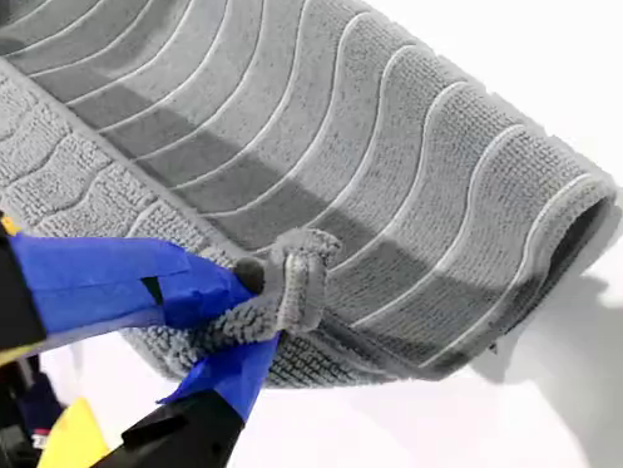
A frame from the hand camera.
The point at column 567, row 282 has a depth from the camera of 19.1 centimetres.
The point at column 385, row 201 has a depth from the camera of 21.6 centimetres.
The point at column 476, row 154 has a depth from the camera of 19.1 centimetres.
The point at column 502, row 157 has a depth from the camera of 18.4 centimetres.
